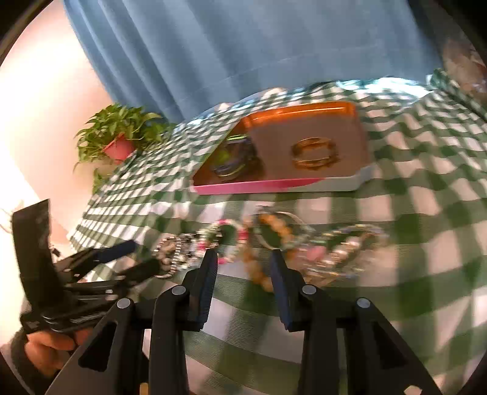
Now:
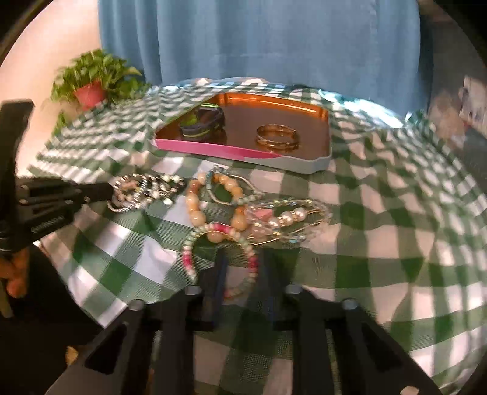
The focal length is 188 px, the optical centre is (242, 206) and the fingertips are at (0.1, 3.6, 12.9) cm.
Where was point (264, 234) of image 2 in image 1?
[321, 278]
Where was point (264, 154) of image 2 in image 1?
[304, 180]
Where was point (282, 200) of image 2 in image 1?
[332, 231]
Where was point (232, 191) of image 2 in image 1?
[280, 232]
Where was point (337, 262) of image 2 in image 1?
[399, 291]
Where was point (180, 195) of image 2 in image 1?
[229, 246]
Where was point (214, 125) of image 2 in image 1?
[247, 157]
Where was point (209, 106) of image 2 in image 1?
[236, 138]
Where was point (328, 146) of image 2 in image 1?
[367, 147]
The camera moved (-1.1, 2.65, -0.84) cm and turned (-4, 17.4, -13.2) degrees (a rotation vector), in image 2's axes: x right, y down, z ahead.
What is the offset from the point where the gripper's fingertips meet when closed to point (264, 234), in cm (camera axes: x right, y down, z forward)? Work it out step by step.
Match in image 1: (321, 278)
Lens distortion: too large to triangulate
Depth by eye ≈ 13.9 cm
Right of the camera = (x - centre x) · depth / focal length = (264 - 242) · 13.9 / 188 = 1.6 cm
Down from the camera = (y - centre y) · depth / focal length = (234 - 206) · 13.9 / 188 = 2.1 cm
From the fingertips = (right, down, depth) - fingertips = (1.6, 2.1, 13.9) - (0.1, 3.6, 12.9) = (1.5, -1.5, 1.0) cm
Would closing now pinch that exact spot? maybe
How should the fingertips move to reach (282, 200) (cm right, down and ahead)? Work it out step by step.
Match in image 1: (332, 231)
Lens distortion: too large to triangulate
Depth by eye ≈ 16.2 cm
Right of the camera = (x - centre x) · depth / focal length = (282 - 242) · 16.2 / 188 = 3.4 cm
Down from the camera = (y - centre y) · depth / focal length = (200 - 206) · 16.2 / 188 = -0.5 cm
From the fingertips = (right, down, depth) - fingertips = (3.4, -0.5, 16.2) - (0.1, 3.6, 12.9) = (3.3, -4.1, 3.3) cm
Would closing now pinch that exact spot? no
